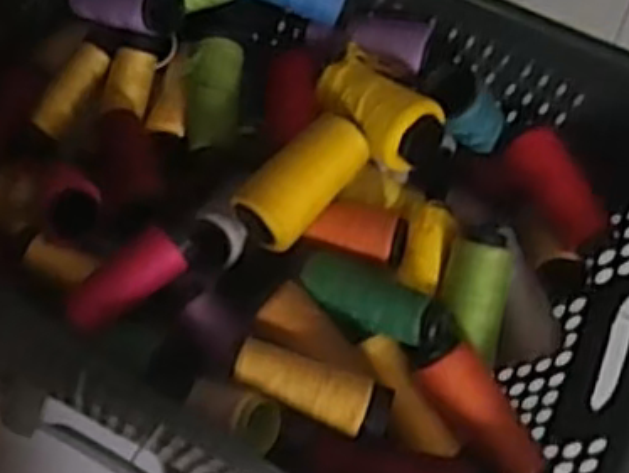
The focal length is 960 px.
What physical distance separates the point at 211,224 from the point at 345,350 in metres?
0.140

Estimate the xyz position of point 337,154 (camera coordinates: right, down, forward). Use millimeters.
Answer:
(15, -62, 730)

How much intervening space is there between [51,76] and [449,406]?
41.4cm

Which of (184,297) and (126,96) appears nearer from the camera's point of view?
(184,297)

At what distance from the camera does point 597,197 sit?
812mm

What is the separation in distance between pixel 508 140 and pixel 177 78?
0.937 ft

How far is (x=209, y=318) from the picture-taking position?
0.701 m

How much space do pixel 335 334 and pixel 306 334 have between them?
21 mm

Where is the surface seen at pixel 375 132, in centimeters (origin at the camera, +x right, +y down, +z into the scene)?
(4.4, -7.9, 74.4)

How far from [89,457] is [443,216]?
718 millimetres

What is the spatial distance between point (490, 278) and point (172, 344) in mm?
245

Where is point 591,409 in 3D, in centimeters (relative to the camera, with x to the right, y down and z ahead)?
(19.1, 12.1, 73.1)

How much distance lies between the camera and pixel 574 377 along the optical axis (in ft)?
2.536

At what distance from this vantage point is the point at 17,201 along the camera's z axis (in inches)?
31.13

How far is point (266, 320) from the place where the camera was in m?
0.683

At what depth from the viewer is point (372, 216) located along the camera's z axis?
29.29 inches

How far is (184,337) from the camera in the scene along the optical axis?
0.683 meters

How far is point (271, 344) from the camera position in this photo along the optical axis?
67.1 cm

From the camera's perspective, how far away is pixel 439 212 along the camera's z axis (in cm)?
78.5
